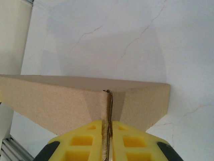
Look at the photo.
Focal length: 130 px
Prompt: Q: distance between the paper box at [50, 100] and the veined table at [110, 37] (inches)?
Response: approx. 9 inches

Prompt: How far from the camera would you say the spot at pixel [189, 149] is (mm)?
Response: approx. 189 millimetres

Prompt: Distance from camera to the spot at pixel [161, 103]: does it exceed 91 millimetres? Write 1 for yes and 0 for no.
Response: 1

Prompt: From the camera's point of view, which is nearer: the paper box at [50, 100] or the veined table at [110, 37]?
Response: the paper box

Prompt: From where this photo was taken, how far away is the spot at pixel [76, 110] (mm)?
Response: approx. 109 millimetres

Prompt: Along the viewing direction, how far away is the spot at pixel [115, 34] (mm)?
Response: approx. 302 millimetres

